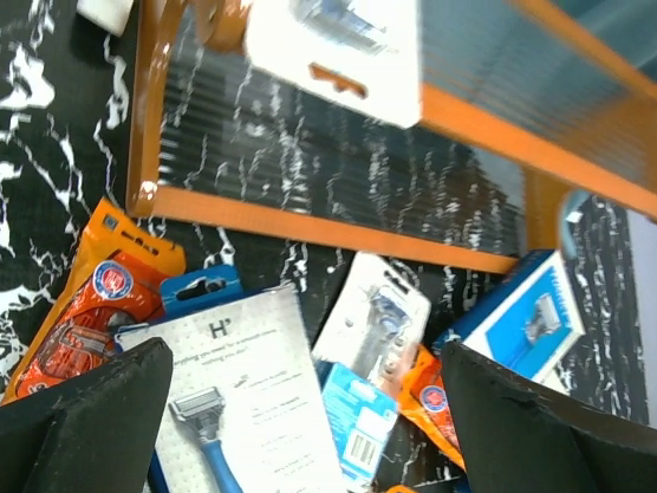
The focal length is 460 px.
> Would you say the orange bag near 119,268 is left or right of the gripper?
Left!
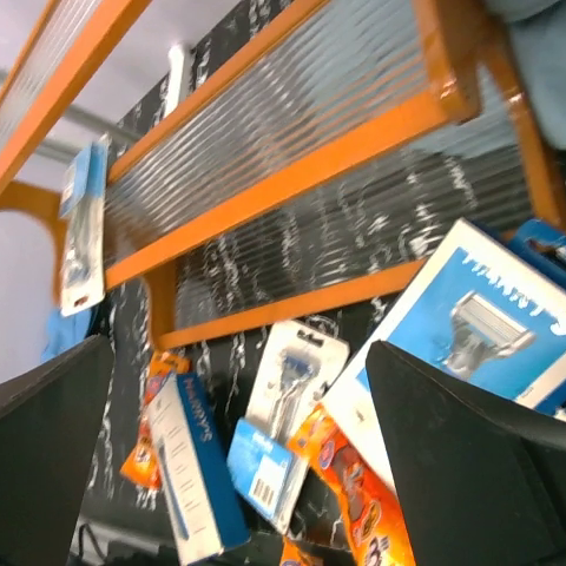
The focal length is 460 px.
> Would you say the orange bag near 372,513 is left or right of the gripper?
Right!
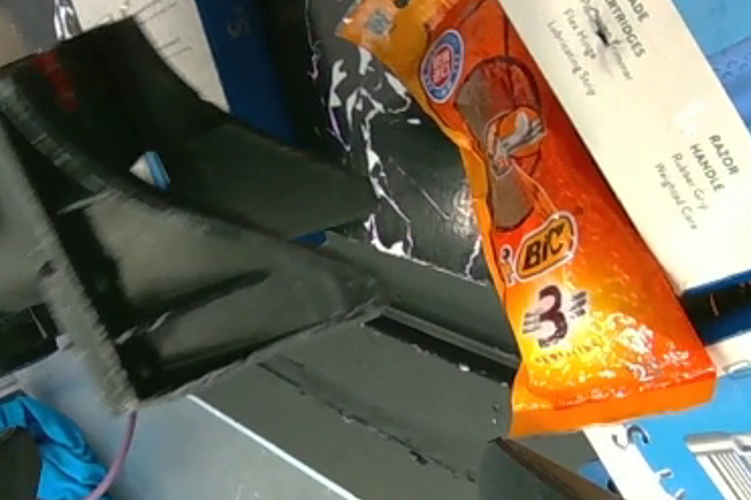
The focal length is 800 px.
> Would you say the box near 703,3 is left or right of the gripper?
Right!
